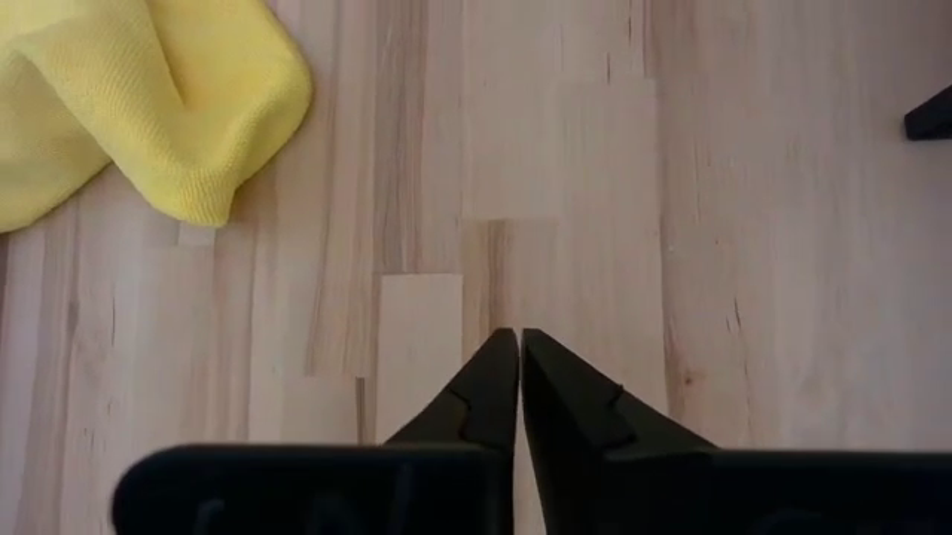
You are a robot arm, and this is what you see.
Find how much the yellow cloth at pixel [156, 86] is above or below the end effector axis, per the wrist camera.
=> Up 6.1 centimetres
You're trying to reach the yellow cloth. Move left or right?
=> Left
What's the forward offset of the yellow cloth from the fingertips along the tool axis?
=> About 14.9 centimetres
